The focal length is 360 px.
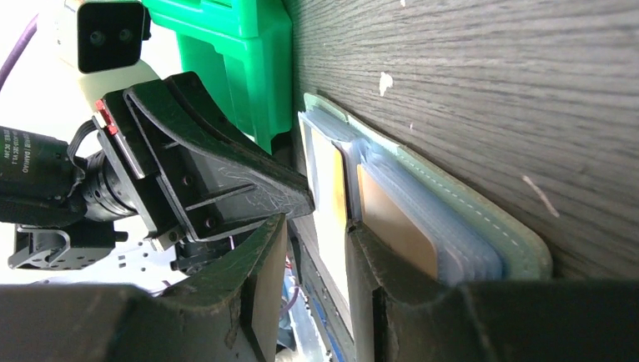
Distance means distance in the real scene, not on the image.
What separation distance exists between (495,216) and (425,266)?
24 millimetres

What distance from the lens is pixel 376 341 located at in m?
0.067

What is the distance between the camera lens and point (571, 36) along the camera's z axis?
0.053m

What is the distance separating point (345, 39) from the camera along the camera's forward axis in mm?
142

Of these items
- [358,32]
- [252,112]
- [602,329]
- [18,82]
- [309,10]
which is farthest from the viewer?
[18,82]

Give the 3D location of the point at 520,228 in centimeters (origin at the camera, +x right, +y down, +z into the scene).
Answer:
(4.0, 0.9, 7.0)

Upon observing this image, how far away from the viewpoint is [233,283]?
7.9cm

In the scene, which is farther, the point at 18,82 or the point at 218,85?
the point at 18,82

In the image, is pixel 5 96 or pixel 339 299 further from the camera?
pixel 5 96

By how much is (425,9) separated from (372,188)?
2.16 inches

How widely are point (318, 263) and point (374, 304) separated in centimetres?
27.1

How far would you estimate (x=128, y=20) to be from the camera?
207 mm

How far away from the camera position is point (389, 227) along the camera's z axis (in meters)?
0.112

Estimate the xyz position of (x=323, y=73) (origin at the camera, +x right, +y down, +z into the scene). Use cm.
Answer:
(0.2, -5.4, 18.1)

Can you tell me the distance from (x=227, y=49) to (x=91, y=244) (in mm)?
202

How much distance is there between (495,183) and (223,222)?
7.12 inches

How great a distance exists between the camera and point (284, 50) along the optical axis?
227mm

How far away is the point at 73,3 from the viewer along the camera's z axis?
18.1 centimetres

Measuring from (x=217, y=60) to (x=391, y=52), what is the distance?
26.7cm

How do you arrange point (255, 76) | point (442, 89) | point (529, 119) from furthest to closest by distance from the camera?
1. point (255, 76)
2. point (442, 89)
3. point (529, 119)

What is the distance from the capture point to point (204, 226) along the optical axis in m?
0.221

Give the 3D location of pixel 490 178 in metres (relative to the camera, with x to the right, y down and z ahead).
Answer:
(0.037, 0.000, 0.078)

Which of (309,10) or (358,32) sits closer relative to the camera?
(358,32)
